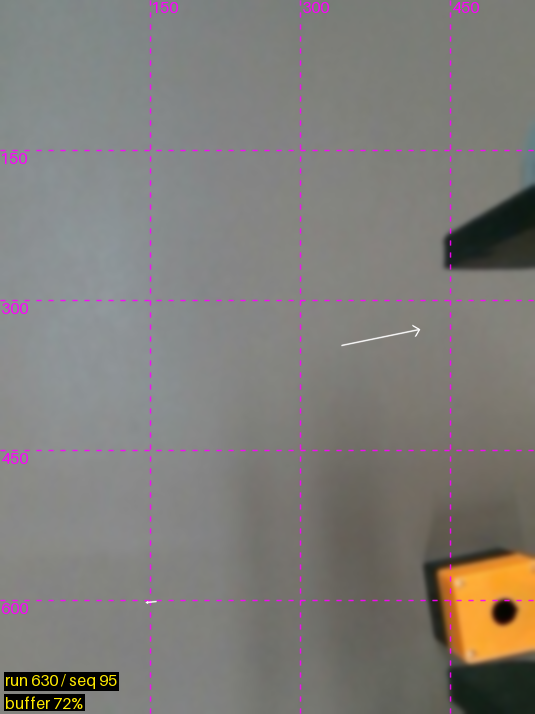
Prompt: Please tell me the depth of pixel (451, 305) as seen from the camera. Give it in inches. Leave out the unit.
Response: 25

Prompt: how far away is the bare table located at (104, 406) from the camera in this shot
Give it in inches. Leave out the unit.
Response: 22

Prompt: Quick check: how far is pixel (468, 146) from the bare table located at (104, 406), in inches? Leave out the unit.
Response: 16

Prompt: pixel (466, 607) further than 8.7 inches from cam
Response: Yes

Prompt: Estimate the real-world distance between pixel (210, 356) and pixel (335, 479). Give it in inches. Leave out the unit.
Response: 6

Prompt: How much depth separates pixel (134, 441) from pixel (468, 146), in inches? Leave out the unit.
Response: 3

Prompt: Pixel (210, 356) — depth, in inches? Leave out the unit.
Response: 23

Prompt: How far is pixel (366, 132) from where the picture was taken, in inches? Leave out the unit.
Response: 25

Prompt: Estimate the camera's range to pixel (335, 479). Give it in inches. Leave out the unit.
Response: 23

